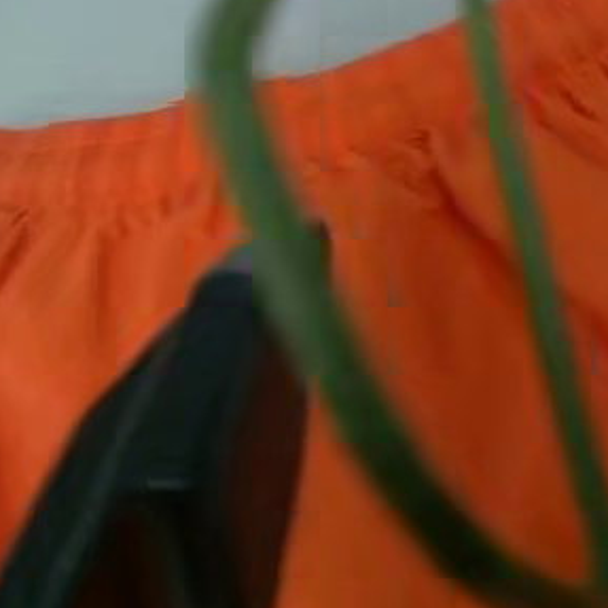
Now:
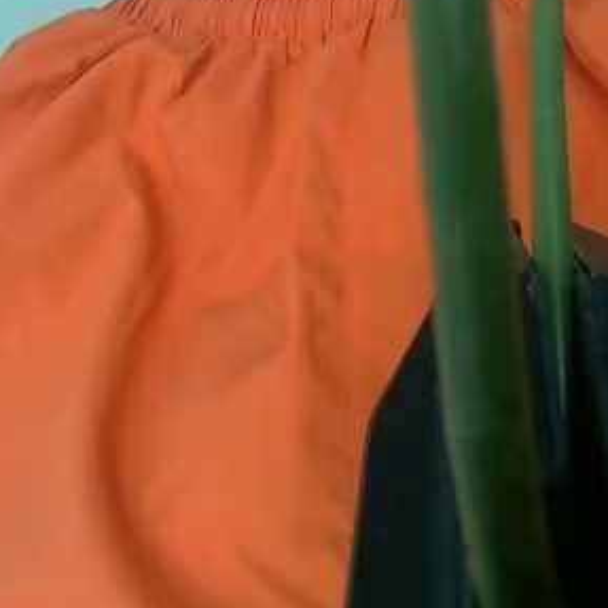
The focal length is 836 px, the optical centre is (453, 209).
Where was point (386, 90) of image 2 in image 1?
hidden
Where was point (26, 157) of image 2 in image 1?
out of view
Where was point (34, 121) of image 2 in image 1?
out of view
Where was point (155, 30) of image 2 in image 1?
out of view
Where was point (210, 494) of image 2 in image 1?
out of view
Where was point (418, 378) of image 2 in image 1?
on the gripper
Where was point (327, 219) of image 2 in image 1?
hidden
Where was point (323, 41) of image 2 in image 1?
[161, 209]
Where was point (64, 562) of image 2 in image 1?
out of view
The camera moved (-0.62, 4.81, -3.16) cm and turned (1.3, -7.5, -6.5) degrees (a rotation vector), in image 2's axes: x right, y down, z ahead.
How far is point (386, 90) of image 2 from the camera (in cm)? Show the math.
Match in image 1: hidden, so can't triangulate
Estimated depth ≈ 22.8 cm
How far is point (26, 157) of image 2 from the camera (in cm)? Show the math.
Match in image 1: out of view, so can't triangulate
Estimated depth ≈ 24.4 cm
